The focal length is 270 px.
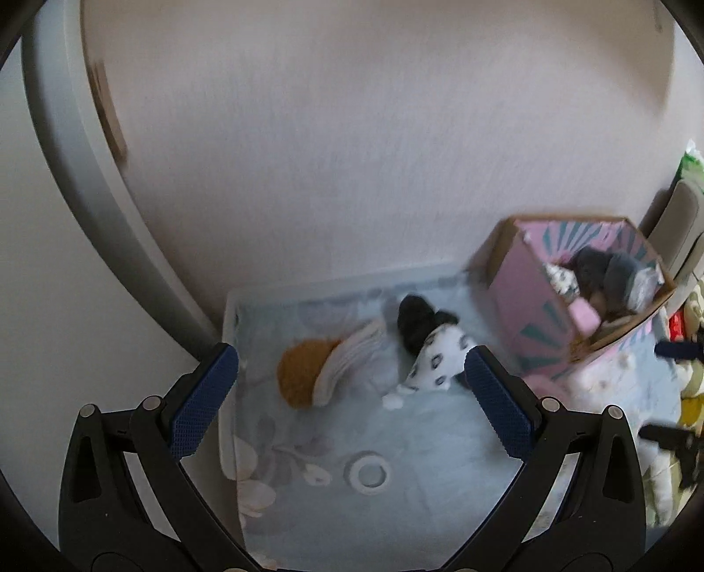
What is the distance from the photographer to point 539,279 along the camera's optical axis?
0.197 m

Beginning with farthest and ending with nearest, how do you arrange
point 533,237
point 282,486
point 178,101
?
point 533,237 > point 282,486 > point 178,101

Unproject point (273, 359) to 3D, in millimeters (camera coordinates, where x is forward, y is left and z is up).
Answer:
(253, 78, -73)

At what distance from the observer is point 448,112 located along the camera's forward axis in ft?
0.540

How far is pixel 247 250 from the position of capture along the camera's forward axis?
0.237 meters

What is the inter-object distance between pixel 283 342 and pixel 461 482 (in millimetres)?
230

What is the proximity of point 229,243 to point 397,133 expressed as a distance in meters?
0.172

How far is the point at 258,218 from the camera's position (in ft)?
0.704

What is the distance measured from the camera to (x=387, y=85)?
0.147 m

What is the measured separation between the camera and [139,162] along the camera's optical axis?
144 millimetres

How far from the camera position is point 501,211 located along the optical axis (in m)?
0.239

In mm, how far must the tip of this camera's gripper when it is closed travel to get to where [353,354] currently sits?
128

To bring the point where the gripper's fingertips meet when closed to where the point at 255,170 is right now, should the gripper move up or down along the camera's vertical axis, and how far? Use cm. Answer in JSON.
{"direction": "up", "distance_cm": 12.0}

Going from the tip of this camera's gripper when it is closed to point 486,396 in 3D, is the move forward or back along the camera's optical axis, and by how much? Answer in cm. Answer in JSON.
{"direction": "back", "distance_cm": 4.5}

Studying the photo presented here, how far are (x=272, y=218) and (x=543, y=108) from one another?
0.265 meters

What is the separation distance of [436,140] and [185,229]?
224 mm

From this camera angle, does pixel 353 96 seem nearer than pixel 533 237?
Yes

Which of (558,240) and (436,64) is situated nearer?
(436,64)

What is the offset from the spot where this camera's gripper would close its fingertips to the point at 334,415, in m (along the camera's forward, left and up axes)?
(0.092, 0.016, -0.082)

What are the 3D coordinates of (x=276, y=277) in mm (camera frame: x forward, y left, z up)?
(272, 78, 8)

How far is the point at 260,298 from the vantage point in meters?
0.283

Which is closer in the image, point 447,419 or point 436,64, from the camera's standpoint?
point 436,64

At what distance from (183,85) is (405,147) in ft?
0.560

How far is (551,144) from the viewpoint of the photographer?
18.1cm

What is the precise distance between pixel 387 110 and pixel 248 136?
0.328 feet

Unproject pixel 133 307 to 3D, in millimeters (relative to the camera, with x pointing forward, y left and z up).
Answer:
(151, 163, -17)

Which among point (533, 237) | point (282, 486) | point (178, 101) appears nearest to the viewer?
point (178, 101)
